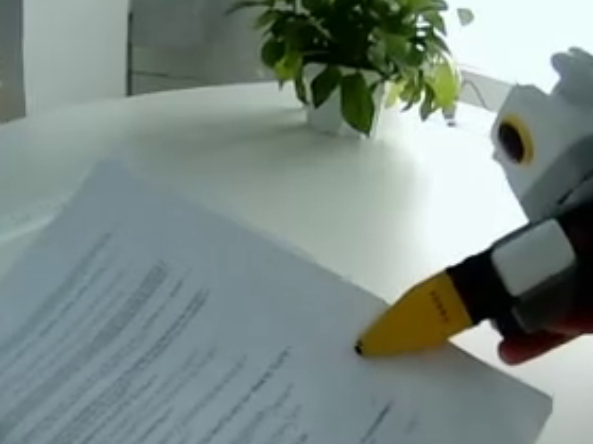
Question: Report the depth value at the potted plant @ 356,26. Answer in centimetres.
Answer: 67 cm

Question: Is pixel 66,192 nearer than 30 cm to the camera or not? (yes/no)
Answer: No

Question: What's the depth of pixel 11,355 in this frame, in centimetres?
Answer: 21 cm

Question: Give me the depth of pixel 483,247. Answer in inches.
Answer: 17 in

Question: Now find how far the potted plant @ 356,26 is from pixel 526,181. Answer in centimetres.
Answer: 54 cm

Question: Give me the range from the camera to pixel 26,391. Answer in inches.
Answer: 7 in

